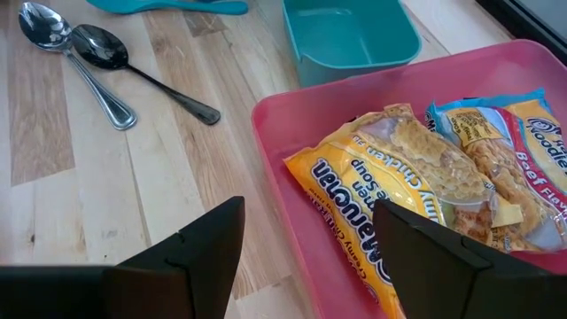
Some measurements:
### Seen from the camera, is the motion right or left when the hand shifts sideways from where the yellow noodle packet seen at x=383, y=159 is to where the beef packet seen at x=502, y=128 is?
right

### If the beef packet seen at x=502, y=128 stays put and the yellow noodle packet seen at x=383, y=159 is nudged so they separate, which way is the yellow noodle packet seen at x=383, y=159 nudged, left or right, as the camera sees it?
left

### If the arm reached for the image centre instead of the pink tray seen at x=512, y=67, which way would it be off from the pink tray seen at x=512, y=67, left or right?
left

